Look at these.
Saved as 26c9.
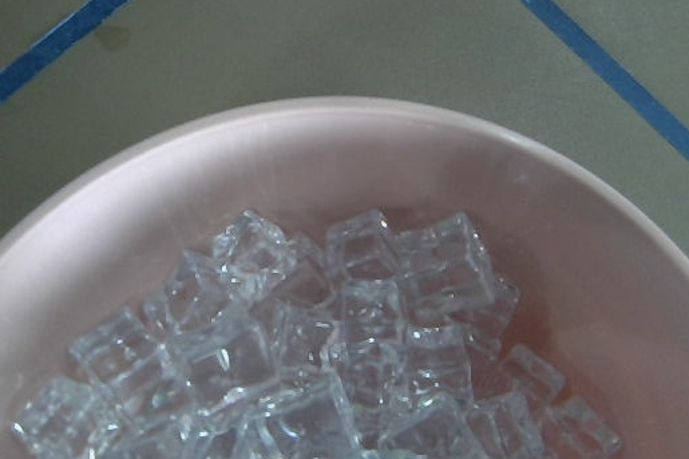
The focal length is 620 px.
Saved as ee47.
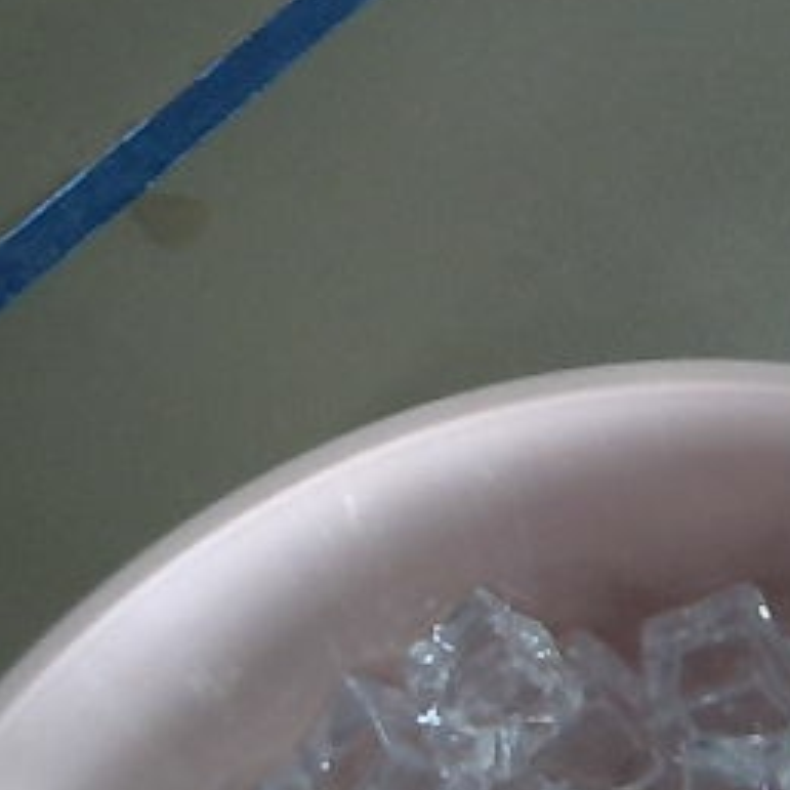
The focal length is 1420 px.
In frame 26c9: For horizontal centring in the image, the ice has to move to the right.
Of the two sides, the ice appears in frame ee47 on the right.
